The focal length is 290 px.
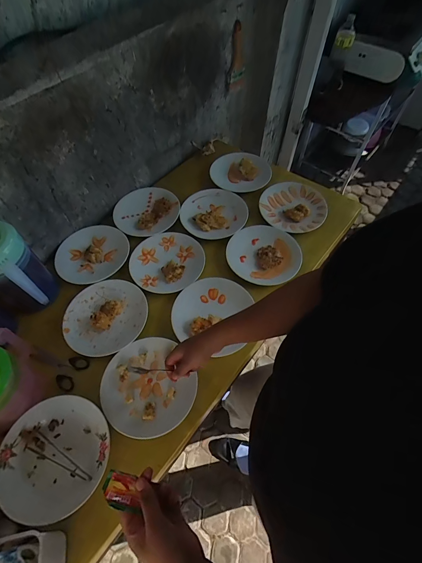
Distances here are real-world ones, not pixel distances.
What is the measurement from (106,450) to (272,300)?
0.426m

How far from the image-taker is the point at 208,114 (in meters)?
1.182

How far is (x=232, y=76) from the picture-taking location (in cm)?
120.1

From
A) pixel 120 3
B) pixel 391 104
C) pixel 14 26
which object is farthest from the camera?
pixel 391 104

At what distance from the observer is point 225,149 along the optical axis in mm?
1194

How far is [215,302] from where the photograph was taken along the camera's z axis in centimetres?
75.3

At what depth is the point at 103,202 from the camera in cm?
92.4

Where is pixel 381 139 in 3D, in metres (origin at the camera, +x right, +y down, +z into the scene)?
(1.210, -1.008, 2.048)

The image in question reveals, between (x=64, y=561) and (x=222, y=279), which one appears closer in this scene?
(x=64, y=561)

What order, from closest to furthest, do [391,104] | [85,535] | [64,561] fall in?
[64,561], [85,535], [391,104]

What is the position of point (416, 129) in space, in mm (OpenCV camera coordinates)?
(1575, -1164, 2217)

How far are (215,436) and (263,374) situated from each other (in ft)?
2.233

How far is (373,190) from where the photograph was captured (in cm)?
225.7

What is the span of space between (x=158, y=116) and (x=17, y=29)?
407 millimetres

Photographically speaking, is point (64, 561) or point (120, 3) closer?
point (64, 561)

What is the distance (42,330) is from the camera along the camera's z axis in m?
0.727

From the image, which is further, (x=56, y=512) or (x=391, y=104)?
(x=391, y=104)

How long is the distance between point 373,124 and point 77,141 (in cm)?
189.4

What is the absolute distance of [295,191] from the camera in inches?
38.67

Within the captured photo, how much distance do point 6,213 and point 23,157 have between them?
0.466ft

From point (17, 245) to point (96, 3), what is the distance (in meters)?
0.636

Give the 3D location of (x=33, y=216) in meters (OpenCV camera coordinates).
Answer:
(-0.465, -0.170, 0.755)

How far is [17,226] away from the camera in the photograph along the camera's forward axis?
73.9 cm
